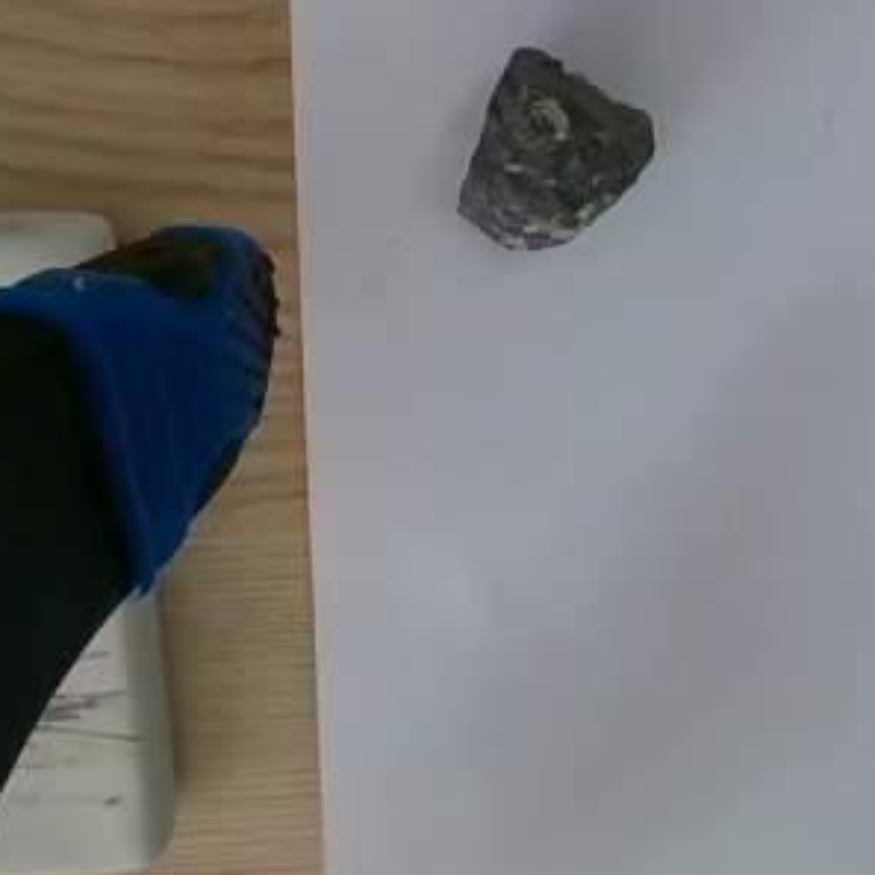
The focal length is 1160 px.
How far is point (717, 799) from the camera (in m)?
0.20
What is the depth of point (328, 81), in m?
0.15
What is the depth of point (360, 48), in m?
0.15
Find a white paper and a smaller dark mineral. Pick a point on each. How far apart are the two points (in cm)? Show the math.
White paper: at (761, 617), depth ≈ 18.5 cm
Smaller dark mineral: at (564, 148), depth ≈ 13.7 cm
Gap in the image plane ≈ 7.6 cm
Depth gap = 18.5 - 13.7 = 4.8 cm
Distance = sqrt(gap in the image plane^2 + depth gap^2) = sqrt(7.6^2 + 4.8^2) = 9.0 cm
